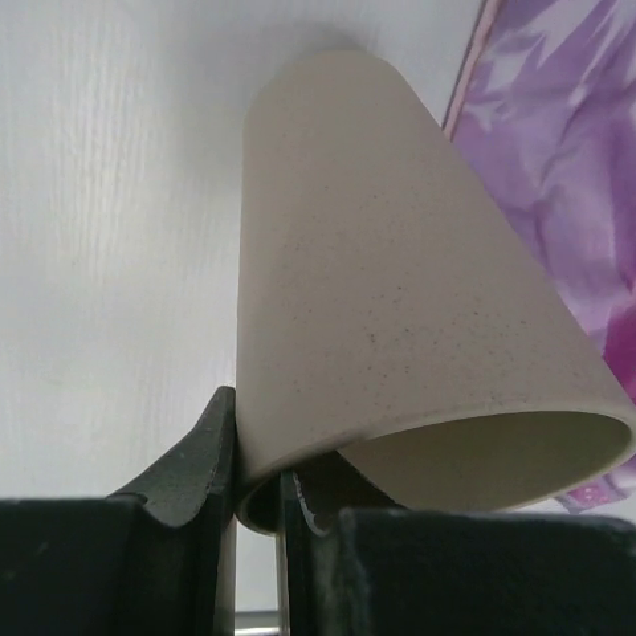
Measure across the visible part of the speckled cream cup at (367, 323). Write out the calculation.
Actual size ≈ 7.2 cm
Endpoints: (236, 412), (510, 226)
Apparent size = √((510 - 236)² + (412 - 226)²) = 331 px
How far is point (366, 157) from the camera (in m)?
0.122
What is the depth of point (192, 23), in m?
0.164
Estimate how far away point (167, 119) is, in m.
0.180
